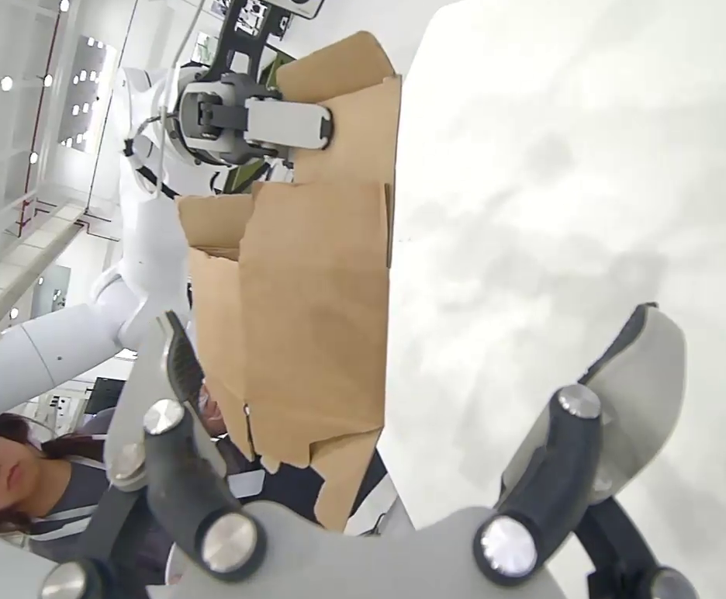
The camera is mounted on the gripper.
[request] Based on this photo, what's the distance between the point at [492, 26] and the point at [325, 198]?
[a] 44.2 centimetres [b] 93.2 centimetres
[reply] a
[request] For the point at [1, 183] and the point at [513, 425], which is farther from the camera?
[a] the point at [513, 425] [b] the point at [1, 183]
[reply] b
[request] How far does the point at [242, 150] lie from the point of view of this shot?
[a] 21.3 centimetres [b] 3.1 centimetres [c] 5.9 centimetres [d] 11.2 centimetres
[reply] a
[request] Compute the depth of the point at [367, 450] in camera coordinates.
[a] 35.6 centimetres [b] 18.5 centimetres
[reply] b
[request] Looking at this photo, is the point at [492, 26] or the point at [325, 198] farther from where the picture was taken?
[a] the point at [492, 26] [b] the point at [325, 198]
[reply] a
